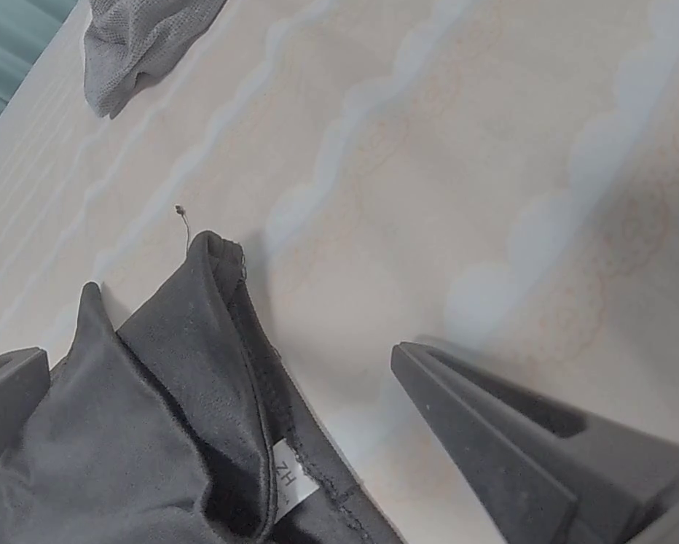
Please tell me the depth of point (379, 253) as seen from the camera. (Unit: mm) Answer in JSON.
Answer:
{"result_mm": 126}
How much distance separates the camera from point (390, 254) in mm? Answer in JSON.
Answer:
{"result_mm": 124}
depth of point (135, 12)
(Unit: mm) Answer in JSON.
Answer:
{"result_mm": 185}
In terms of distance to the camera, which is greater: point (301, 35) or point (314, 292)? Answer in JSON.
Answer:
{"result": "point (301, 35)"}
Camera distance of point (295, 366) in mm? Answer in JSON.
Answer:
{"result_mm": 130}
how about point (270, 71), is it farther than 100 mm from the camera
Answer in JSON.
Answer:
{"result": true}
